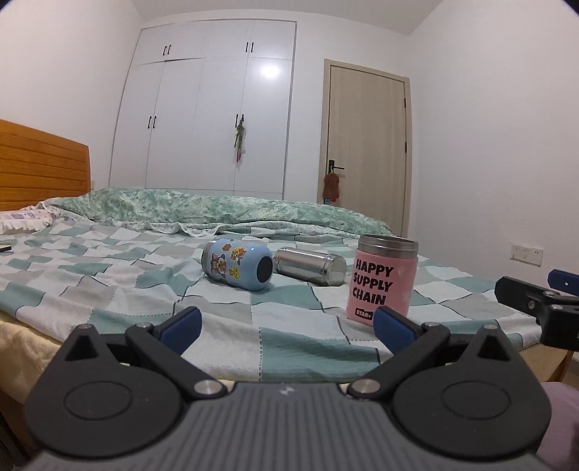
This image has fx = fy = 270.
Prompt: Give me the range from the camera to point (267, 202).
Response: 1.22 metres

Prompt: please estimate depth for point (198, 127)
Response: 2.16 metres

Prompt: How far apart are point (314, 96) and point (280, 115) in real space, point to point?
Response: 0.37 metres

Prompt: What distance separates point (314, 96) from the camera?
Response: 2.22 metres

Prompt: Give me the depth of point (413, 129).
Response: 2.33 metres

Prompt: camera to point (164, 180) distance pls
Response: 2.19 metres

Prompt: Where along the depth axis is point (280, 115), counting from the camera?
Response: 2.21 metres

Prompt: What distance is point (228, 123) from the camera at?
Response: 2.18 metres

